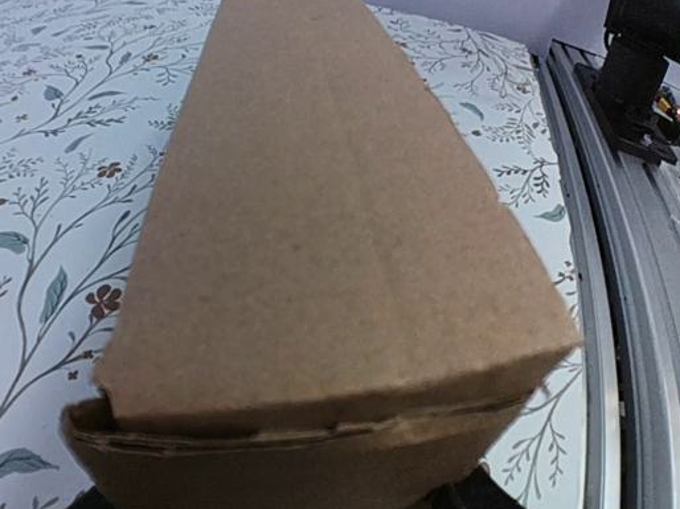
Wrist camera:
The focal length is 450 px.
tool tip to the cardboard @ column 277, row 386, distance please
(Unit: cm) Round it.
The separation between the fingertips and the cardboard @ column 277, row 386 measures 5 centimetres.
